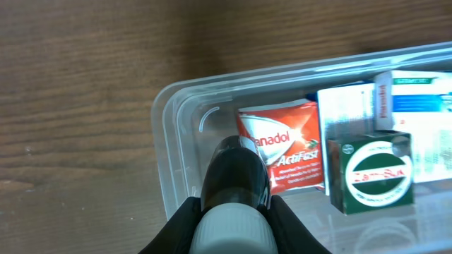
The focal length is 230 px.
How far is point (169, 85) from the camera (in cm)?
23.3
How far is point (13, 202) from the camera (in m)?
0.23
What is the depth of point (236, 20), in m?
0.23
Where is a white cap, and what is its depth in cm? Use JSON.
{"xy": [233, 231], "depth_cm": 6.7}
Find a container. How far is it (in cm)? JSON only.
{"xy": [196, 103], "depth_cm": 23.5}
